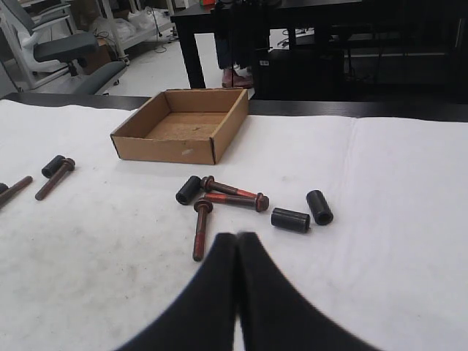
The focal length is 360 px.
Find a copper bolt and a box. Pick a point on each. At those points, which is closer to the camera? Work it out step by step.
Copper bolt: pixel (260, 202), depth ≈ 36.4 cm
Box: pixel (183, 126), depth ≈ 56.8 cm
Comparison: 36.4 < 56.8
Answer: copper bolt
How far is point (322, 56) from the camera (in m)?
1.88
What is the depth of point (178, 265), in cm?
32.7
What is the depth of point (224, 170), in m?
0.45
